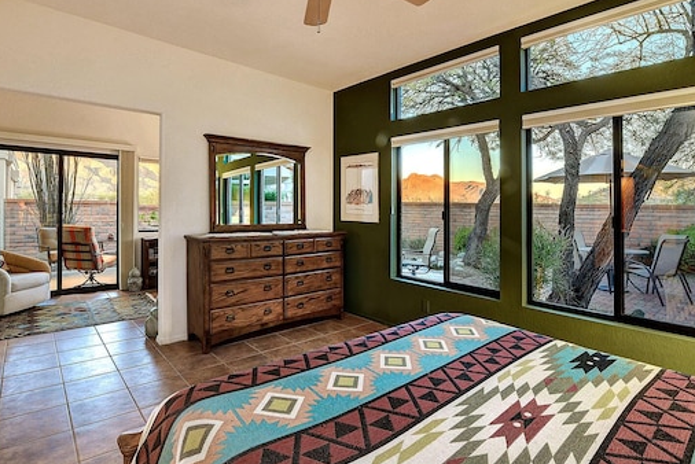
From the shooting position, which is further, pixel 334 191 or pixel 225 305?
pixel 334 191

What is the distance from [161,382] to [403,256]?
8.24ft

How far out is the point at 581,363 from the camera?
160 cm

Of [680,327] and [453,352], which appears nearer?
[453,352]

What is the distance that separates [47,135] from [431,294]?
5.59 m

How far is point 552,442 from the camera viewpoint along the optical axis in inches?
43.0

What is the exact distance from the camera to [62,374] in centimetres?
311

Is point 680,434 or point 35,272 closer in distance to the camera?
point 680,434

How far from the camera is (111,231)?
615cm

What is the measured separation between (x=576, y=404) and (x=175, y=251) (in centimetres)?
350

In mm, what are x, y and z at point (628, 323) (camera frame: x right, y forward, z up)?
(1951, 2645, -628)

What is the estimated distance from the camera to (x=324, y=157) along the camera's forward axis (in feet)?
15.9

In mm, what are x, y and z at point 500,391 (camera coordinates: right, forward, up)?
(546, 1384, -565)

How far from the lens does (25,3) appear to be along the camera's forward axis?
9.43ft

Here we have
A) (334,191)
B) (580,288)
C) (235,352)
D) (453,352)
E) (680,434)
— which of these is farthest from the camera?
(334,191)

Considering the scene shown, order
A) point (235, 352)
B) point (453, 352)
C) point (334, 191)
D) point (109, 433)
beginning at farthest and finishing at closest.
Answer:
point (334, 191) → point (235, 352) → point (109, 433) → point (453, 352)

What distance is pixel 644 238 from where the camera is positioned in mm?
2565

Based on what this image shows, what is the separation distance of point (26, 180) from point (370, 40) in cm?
521

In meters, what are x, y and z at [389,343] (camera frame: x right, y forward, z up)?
(0.20, 1.85, -0.53)

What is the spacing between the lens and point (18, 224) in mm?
5452

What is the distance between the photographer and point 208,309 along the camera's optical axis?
3501 mm

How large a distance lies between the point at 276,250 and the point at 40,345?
2314 mm

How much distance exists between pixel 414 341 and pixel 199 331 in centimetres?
243
